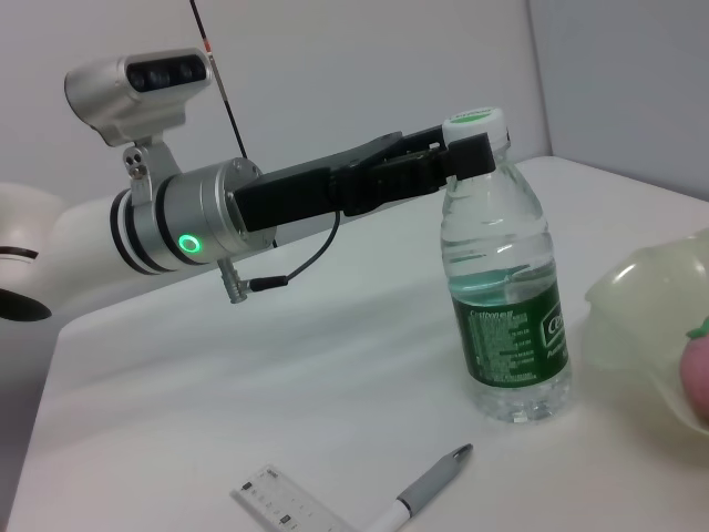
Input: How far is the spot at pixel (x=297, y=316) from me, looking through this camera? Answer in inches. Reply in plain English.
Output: It's about 23.4 inches away.
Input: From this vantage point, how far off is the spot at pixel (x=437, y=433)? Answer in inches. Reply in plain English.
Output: I'd estimate 15.9 inches.
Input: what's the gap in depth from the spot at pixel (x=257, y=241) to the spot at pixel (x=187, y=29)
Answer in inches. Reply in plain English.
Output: 11.6 inches farther.
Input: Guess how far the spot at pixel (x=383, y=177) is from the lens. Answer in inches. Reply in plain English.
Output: 13.7 inches.
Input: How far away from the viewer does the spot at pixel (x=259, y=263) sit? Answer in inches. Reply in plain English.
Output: About 29.1 inches from the camera.
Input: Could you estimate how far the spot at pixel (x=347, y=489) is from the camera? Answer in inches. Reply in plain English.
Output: Roughly 15.0 inches from the viewpoint.
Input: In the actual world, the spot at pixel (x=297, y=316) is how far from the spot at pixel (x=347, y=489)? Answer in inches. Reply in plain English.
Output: roughly 9.3 inches
